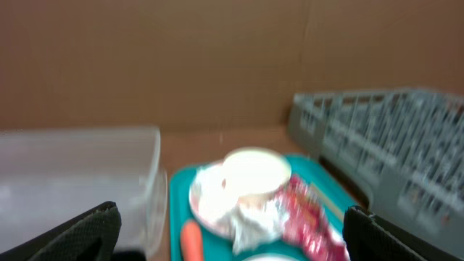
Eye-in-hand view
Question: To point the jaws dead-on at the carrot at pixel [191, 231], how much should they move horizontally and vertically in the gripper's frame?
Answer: Left by 5.7cm / down by 19.6cm

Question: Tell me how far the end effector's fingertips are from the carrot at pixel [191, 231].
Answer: Around 25.9cm

